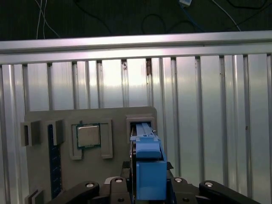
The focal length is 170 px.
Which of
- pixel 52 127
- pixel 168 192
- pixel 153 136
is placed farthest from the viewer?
pixel 52 127

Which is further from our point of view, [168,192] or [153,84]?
[153,84]

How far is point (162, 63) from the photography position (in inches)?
10.83

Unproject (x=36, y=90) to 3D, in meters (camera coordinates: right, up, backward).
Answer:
(-0.159, 0.022, -0.271)

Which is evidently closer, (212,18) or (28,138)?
(28,138)

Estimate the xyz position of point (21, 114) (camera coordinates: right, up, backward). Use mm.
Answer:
(-184, -18, -271)

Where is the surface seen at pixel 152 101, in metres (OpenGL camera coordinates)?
(0.028, 0.004, -0.277)

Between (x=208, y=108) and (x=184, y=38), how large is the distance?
4.75 inches

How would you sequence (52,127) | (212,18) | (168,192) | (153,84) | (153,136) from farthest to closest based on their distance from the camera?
(212,18), (153,84), (52,127), (153,136), (168,192)

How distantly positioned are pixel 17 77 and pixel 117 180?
0.255 meters

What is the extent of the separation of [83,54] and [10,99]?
140 mm

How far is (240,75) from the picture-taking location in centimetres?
27.7

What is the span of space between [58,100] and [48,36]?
3.410 ft

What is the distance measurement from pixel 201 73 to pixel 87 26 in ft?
3.380

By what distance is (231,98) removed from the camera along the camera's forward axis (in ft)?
0.913

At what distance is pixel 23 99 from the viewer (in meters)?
0.271

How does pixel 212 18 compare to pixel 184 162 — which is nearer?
pixel 184 162

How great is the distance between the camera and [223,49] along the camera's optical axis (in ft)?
0.900

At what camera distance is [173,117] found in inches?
10.89

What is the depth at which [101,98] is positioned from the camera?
27.5cm

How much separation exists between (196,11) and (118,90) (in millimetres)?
1117

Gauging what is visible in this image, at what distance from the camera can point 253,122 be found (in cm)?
27.9

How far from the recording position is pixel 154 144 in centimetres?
12.9
